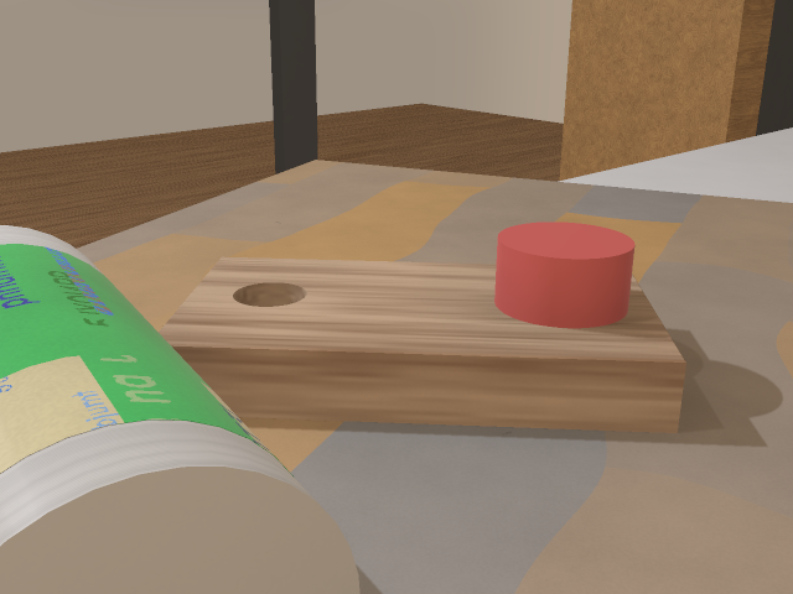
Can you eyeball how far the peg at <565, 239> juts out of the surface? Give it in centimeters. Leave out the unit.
2.2
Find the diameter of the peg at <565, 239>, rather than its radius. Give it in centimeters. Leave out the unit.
4.3
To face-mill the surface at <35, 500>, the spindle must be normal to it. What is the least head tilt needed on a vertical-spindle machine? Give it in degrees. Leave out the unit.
24
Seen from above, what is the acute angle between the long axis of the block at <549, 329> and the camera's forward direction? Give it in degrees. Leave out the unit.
87
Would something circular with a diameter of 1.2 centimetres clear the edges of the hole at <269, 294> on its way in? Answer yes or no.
Yes
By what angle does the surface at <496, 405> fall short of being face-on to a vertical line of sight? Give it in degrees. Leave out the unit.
90
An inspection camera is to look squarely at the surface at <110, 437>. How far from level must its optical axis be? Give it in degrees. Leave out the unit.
88
